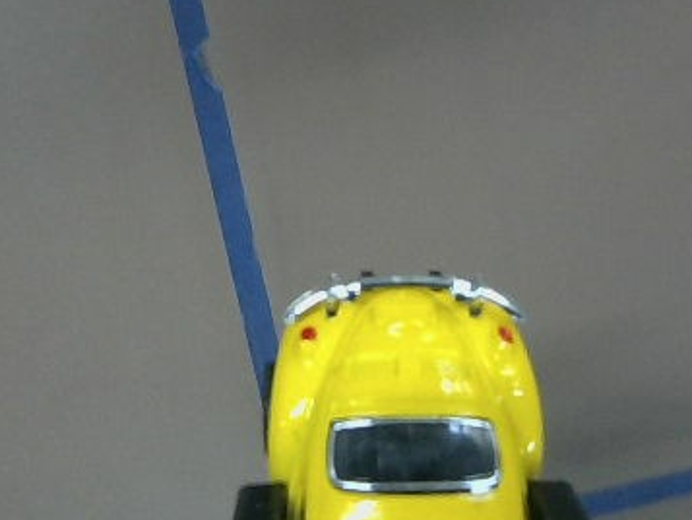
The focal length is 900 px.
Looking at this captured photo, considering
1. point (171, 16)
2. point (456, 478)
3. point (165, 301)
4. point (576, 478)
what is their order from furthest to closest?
1. point (576, 478)
2. point (165, 301)
3. point (171, 16)
4. point (456, 478)

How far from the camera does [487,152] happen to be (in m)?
0.297

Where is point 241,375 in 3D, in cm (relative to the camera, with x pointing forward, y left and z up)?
(30.8, 3.6, -3.9)

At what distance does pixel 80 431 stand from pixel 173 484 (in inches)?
1.44

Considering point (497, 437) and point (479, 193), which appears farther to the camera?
point (479, 193)

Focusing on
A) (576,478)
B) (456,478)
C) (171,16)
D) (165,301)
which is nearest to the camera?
(456,478)

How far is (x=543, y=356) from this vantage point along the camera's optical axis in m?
0.315

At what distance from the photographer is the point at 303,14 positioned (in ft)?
0.926

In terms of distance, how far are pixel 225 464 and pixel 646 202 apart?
17.0 cm

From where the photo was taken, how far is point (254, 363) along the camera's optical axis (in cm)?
30.7

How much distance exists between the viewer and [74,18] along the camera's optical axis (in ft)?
0.909

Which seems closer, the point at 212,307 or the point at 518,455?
the point at 518,455

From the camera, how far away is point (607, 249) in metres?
0.308

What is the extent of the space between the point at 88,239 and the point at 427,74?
0.123 m

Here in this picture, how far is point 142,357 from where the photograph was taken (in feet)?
0.996

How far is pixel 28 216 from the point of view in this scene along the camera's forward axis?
0.951 ft

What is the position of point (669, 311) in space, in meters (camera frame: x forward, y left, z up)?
(0.315, -0.113, -0.018)

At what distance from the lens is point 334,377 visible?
6.05 inches

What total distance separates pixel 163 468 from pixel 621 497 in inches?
6.43

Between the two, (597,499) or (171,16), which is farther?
(597,499)

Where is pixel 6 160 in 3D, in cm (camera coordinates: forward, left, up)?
(28.5, 10.9, 3.2)

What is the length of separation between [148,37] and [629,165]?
164mm

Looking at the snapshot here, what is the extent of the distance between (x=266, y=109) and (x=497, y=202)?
0.273ft
